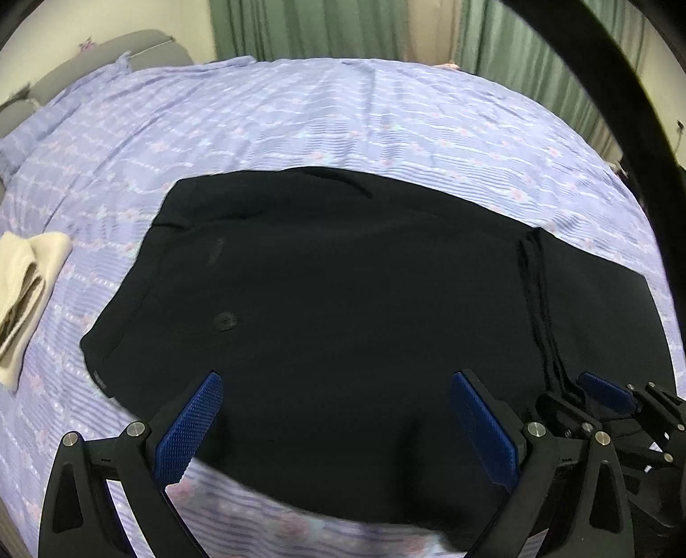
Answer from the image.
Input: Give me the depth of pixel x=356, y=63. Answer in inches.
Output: Its depth is about 30.6 inches.
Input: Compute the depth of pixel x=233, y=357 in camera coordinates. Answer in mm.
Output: Looks like 167 millimeters.
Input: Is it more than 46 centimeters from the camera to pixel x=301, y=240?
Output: No
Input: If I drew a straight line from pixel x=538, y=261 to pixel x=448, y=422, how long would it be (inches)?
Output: Just about 7.0 inches.
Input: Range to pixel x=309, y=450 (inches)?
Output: Somewhere near 5.2 inches.
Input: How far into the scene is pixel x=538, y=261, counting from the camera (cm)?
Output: Depth: 21.5 centimeters.
